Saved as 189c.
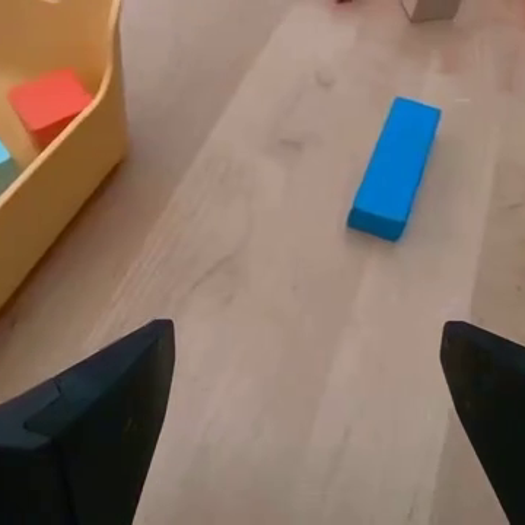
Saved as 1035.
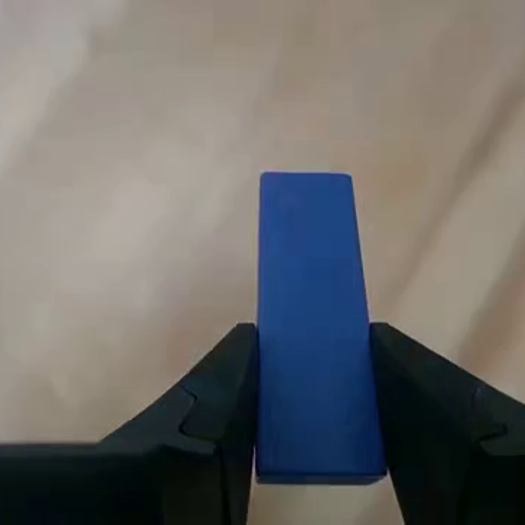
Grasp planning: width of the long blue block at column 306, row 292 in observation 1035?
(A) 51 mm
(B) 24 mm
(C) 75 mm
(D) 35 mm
B
